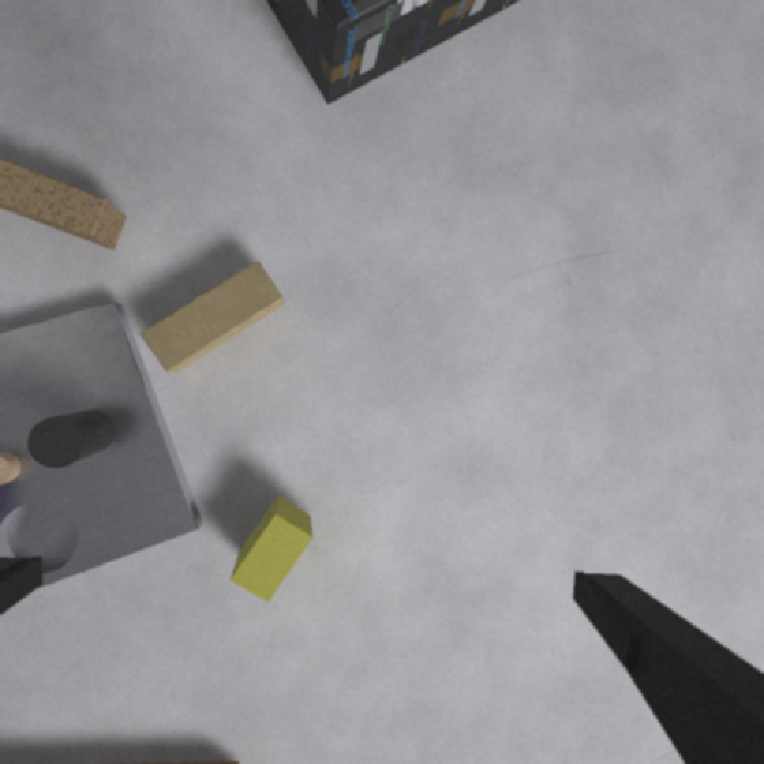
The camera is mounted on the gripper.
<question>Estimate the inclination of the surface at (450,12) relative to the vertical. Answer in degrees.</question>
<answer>~0 deg</answer>
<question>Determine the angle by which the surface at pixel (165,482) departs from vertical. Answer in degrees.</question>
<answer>~90 deg</answer>
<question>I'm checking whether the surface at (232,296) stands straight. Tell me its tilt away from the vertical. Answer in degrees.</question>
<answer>~90 deg</answer>
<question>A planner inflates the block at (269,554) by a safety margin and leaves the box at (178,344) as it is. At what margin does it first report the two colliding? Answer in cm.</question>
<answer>~7.6 centimetres</answer>
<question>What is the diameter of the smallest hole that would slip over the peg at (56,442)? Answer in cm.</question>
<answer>~1.9 centimetres</answer>
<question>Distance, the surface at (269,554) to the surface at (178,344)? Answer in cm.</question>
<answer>~9.8 centimetres</answer>
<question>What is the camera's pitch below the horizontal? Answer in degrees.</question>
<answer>~79 deg</answer>
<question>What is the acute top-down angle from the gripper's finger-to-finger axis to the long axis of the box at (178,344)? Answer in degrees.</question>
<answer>~36 deg</answer>
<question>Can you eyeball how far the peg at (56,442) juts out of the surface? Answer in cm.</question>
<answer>~3.1 centimetres</answer>
